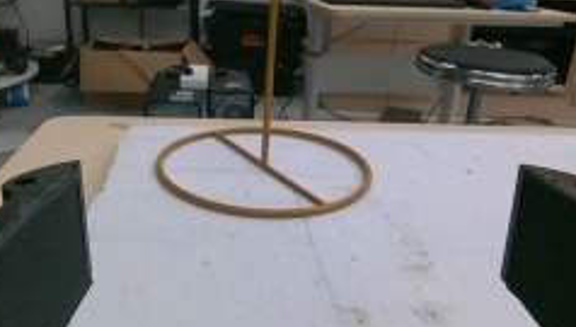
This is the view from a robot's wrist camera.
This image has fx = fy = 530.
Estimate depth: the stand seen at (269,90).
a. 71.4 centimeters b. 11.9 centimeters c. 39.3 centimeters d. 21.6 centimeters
c
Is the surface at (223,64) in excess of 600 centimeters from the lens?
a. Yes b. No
b
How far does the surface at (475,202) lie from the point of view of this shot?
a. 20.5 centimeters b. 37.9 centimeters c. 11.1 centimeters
b
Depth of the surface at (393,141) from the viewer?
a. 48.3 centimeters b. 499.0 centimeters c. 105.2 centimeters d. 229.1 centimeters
a
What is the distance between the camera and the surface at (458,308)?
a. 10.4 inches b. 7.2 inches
a
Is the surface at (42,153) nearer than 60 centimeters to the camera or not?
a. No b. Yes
b
